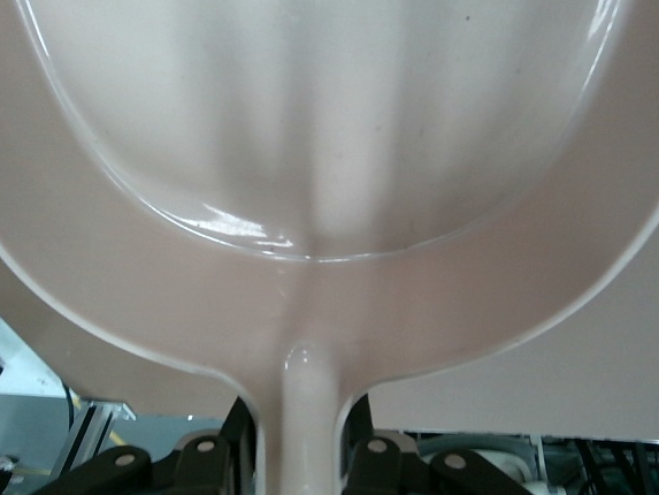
How far is it from the spot at (58, 238) over to the dustpan at pixel (316, 152)? Answer in a sentence.
I get 9.5 centimeters.
Could you estimate how far the spot at (557, 29) is from the camera? Answer in a sentence.
I'd say 15.2 centimeters.
Nearer to camera: the spot at (58, 238), or the dustpan at pixel (316, 152)? Tell me briefly.
The spot at (58, 238), I think.
How far into the scene is the spot at (420, 340), counting from the camera? Answer in a sentence.
That's 15.4 centimeters.
Is the spot at (351, 180) less than 36 centimeters out from the lens?
Yes.
How far away does the spot at (1, 10) sit from the point where this was shot? Tell me briefly.
Roughly 14.6 centimeters from the viewpoint.
